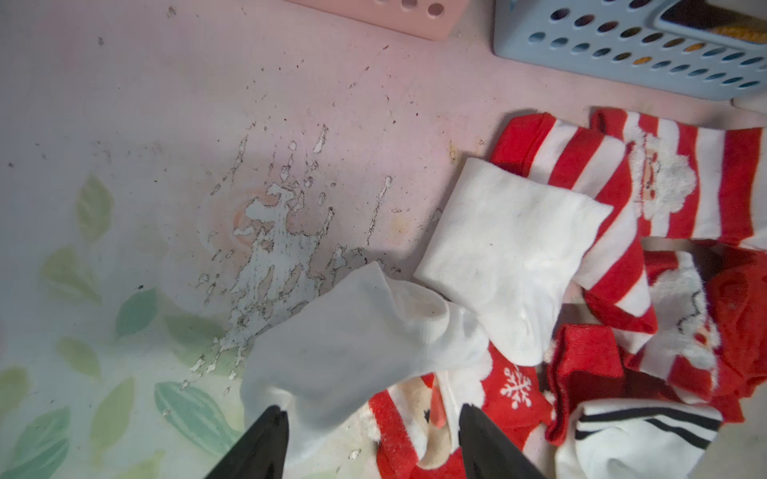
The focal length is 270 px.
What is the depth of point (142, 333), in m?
0.141
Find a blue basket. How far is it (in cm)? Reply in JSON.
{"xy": [605, 38], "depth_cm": 14.7}
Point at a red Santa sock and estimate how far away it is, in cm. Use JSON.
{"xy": [691, 185], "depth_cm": 18.8}
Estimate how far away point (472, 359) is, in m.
0.133
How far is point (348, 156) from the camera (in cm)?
15.7
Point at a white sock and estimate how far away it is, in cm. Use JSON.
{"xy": [515, 233], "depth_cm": 15.1}
